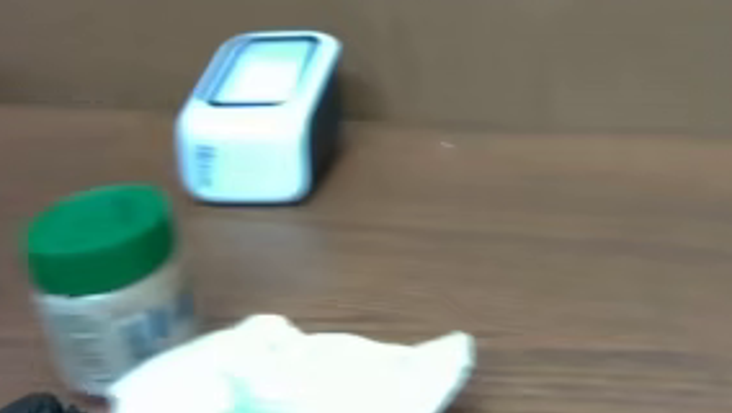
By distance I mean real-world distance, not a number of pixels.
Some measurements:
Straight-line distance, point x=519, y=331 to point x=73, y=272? Close to 21.0 centimeters.
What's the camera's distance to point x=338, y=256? Roughly 52.4 centimeters.
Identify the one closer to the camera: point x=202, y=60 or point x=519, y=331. Point x=519, y=331 is nearer the lens.
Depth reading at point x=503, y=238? Point x=503, y=238 sits about 51.1 centimeters away.
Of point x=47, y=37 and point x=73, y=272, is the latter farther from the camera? No.
